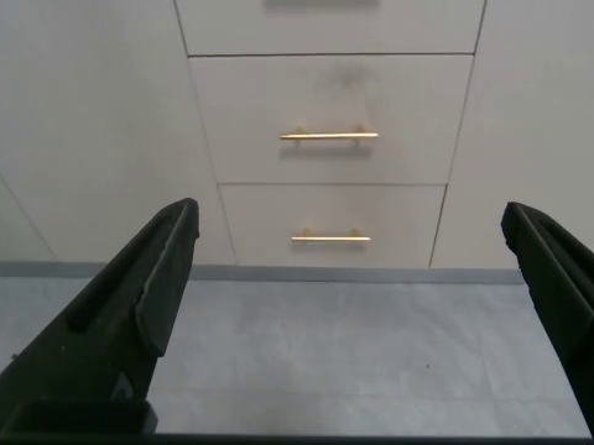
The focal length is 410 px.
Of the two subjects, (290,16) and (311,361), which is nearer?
(290,16)

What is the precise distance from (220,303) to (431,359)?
0.46 m

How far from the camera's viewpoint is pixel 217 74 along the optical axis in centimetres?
57.7

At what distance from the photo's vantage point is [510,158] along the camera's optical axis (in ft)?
1.99

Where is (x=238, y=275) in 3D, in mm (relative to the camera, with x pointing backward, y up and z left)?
(-940, -122, 136)

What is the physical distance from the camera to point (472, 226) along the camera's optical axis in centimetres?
70.5

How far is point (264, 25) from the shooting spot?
0.53 meters

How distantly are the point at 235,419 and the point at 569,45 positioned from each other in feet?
2.56

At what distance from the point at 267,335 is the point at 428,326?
333 mm

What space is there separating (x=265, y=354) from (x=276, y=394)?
8.7 centimetres

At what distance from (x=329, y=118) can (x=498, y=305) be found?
557 mm

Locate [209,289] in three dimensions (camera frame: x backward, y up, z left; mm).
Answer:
(-935, -155, 200)

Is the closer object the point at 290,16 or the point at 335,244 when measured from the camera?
the point at 290,16

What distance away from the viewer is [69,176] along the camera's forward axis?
73.3 centimetres

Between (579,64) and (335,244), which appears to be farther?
(335,244)

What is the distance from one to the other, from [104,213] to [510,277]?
851 millimetres

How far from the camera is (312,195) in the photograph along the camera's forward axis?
0.70 metres

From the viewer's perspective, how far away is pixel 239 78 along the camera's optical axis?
57.7 centimetres

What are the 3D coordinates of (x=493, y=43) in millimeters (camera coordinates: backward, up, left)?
(-502, 235, -257)

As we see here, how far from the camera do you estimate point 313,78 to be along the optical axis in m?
0.56

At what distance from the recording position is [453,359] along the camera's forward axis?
2.468 ft
